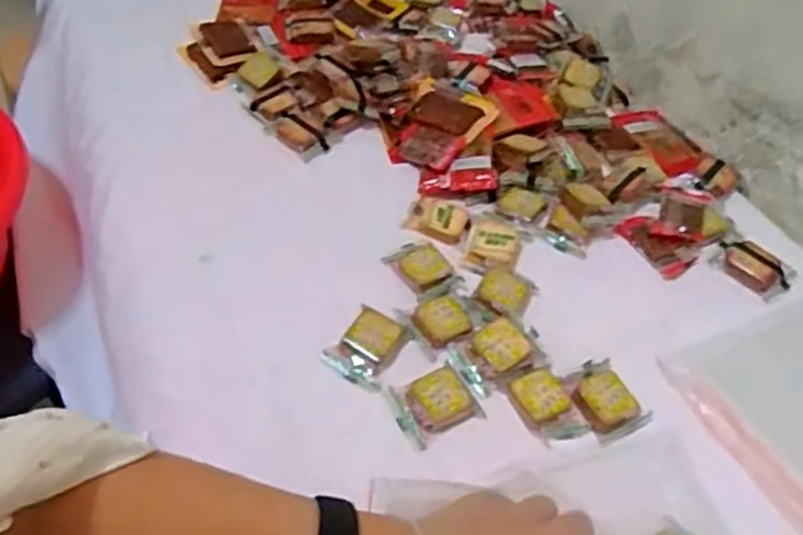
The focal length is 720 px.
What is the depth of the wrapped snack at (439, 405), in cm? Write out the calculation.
Edges: (397, 424), (467, 382)
Actual size ≈ 6.0 cm
Size in pixels = sqrt((467 - 397)^2 + (424 - 382)^2) = 82 px
Distance = focal length * actual size / size in pixels = 720 * 6.0 / 82 = 52.7 cm
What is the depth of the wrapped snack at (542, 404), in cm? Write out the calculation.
Edges: (526, 371), (563, 440)
Actual size ≈ 5.8 cm
Size in pixels = sqrt((563 - 526)^2 + (440 - 371)^2) = 78 px
Distance = focal length * actual size / size in pixels = 720 * 5.8 / 78 = 53.5 cm
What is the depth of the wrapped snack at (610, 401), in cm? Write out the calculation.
Edges: (582, 367), (631, 433)
Actual size ≈ 6.2 cm
Size in pixels = sqrt((631 - 582)^2 + (433 - 367)^2) = 82 px
Distance = focal length * actual size / size in pixels = 720 * 6.2 / 82 = 54.4 cm
